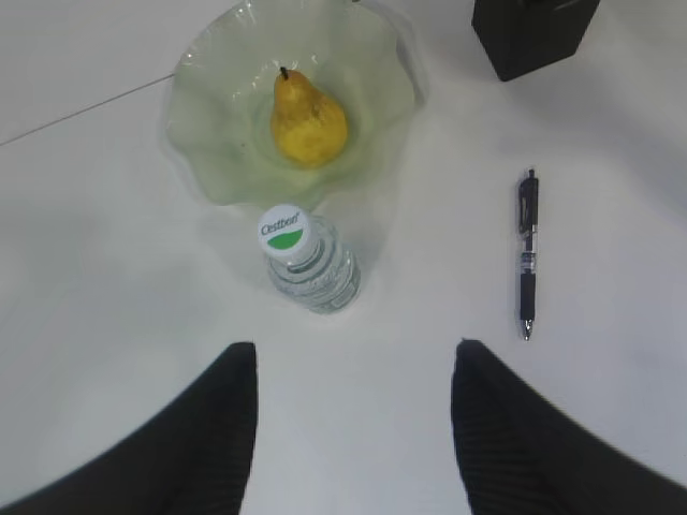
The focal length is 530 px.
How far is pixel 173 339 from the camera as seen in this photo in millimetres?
472

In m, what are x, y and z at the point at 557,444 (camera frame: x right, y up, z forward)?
(0.031, -0.030, 0.078)

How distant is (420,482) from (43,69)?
1.822 ft

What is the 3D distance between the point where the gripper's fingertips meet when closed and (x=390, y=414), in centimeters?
33.0

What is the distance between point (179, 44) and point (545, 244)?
414 mm

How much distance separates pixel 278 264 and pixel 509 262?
221 mm

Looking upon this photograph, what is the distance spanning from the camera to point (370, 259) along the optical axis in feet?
1.53

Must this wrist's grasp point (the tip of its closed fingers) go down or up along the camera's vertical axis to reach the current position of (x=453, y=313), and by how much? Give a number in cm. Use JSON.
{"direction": "down", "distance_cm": 3.0}

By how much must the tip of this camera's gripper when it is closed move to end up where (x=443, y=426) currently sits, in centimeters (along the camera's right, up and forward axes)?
(7.8, -11.6, 30.1)

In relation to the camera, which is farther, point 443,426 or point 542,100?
point 542,100

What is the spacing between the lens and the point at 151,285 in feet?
1.60

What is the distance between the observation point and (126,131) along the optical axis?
0.54m

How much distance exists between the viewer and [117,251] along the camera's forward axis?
1.647ft

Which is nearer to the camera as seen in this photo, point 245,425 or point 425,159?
point 245,425

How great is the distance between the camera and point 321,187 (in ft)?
1.59

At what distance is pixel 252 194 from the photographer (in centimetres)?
49.6

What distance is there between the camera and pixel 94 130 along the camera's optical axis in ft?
1.78

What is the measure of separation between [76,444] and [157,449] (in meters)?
0.46

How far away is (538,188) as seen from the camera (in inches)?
18.08

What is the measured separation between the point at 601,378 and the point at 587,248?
10.4 cm

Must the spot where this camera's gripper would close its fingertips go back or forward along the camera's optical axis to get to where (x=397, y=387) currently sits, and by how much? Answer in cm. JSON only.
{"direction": "forward", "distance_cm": 31.3}

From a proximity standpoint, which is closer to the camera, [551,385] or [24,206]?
[551,385]

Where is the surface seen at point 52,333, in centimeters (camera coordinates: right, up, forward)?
(-26.8, -8.5, 49.0)

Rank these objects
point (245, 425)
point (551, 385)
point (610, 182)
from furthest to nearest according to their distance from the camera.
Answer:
point (610, 182) → point (551, 385) → point (245, 425)

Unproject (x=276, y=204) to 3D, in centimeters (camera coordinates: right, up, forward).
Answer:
(-6.2, 3.4, 49.0)

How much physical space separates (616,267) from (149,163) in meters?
0.43

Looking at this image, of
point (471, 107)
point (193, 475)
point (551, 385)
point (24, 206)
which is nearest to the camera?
point (193, 475)
